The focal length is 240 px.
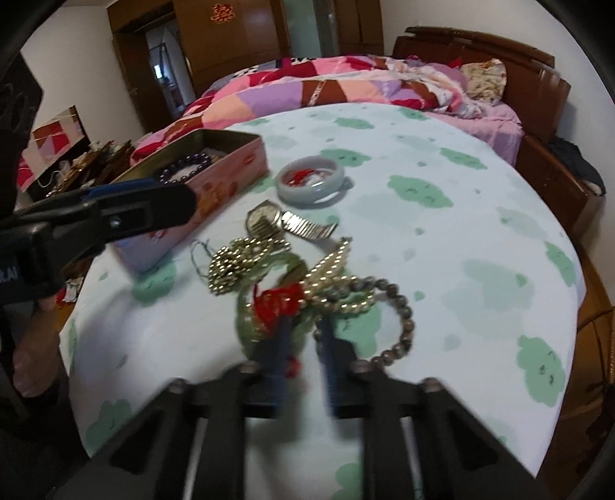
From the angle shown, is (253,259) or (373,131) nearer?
(253,259)

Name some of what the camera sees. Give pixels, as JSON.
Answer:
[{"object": "pearl strand", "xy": [331, 265]}, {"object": "green jade bangle", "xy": [244, 318]}, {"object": "grey bead bracelet", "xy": [400, 319]}]

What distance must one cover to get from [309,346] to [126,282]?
18.0 centimetres

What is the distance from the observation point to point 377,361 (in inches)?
4.65

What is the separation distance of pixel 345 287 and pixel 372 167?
17.1cm

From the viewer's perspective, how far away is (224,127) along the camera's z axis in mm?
742

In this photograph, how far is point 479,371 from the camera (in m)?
0.099

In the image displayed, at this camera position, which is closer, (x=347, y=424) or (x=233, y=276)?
(x=347, y=424)

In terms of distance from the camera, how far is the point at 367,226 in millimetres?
192

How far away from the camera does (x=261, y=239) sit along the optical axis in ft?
0.631

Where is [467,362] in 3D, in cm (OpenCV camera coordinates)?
(10.0, 6.0, 10.6)

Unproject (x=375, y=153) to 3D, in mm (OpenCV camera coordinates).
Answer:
(96, -139, 267)

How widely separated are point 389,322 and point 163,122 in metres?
4.199

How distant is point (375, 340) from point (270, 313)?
0.211 ft

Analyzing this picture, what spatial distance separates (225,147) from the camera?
30.2 cm

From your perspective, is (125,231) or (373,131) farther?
(373,131)

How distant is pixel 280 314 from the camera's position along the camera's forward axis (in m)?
0.122

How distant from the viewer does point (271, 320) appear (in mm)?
125
